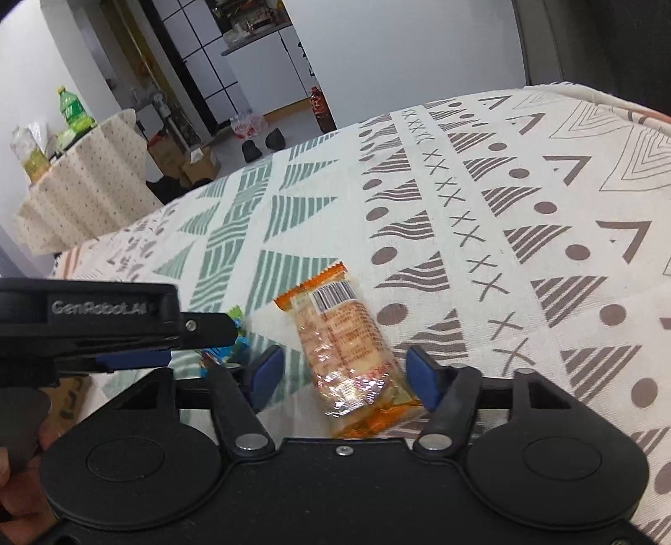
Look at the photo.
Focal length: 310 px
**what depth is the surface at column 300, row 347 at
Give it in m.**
about 0.181 metres

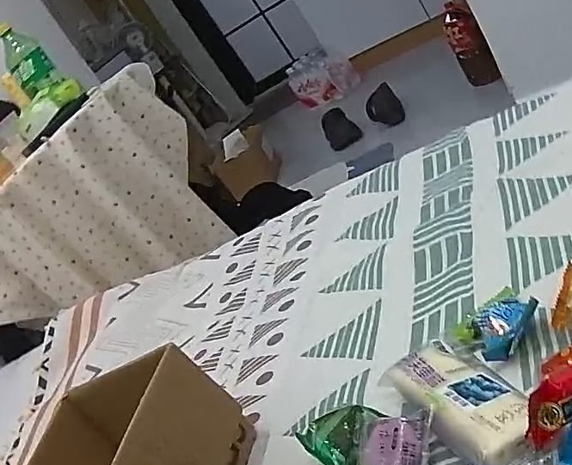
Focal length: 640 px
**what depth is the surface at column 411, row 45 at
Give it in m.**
about 2.680 metres

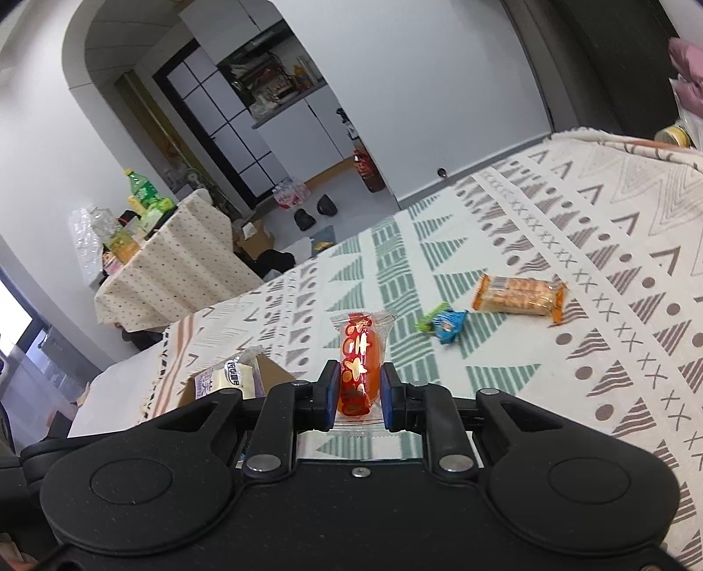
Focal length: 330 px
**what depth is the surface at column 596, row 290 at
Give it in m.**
about 0.283 metres

